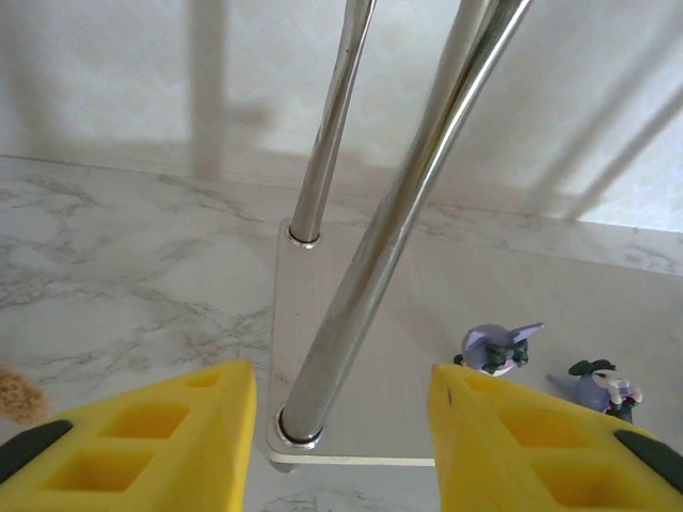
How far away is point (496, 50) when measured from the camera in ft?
0.257

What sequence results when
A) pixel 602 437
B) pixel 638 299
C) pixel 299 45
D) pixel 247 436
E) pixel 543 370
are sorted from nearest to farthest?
pixel 602 437 → pixel 247 436 → pixel 543 370 → pixel 299 45 → pixel 638 299

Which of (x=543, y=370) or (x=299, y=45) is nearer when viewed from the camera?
(x=543, y=370)

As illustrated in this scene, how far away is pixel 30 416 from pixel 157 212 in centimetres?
22.3

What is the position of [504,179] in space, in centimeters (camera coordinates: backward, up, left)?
(-52.9, 9.5, -20.9)

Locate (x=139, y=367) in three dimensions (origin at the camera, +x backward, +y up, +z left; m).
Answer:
(-0.315, -0.086, 0.152)

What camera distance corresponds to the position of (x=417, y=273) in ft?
1.192

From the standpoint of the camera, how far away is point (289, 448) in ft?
0.787

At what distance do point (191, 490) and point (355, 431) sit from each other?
217 mm

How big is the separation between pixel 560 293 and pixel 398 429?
8.88 inches

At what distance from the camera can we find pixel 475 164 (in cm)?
50.4

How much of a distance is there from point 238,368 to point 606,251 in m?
0.630

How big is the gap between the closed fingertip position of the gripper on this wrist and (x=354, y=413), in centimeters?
18.5

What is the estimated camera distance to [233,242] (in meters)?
0.420

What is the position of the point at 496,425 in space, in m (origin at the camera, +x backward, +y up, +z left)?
(-0.065, -0.027, -0.024)

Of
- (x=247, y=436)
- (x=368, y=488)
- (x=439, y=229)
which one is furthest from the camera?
(x=439, y=229)

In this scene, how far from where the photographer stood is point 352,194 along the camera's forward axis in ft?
1.696

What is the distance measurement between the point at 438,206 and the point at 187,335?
0.350 meters

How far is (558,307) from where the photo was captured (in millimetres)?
379

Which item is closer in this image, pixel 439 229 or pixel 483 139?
pixel 483 139

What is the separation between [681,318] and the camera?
1.356 ft

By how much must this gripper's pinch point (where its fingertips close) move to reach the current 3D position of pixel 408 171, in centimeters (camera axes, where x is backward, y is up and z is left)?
(-0.6, 5.0, -1.6)

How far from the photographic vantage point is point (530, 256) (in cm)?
41.9

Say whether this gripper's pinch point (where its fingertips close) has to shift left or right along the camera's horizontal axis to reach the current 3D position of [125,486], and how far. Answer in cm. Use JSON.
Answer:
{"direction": "left", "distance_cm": 3.2}

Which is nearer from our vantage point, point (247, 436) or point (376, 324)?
point (247, 436)

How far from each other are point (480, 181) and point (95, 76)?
1.419ft

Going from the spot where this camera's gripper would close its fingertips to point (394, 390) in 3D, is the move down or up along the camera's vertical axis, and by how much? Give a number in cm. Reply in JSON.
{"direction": "down", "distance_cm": 6.3}
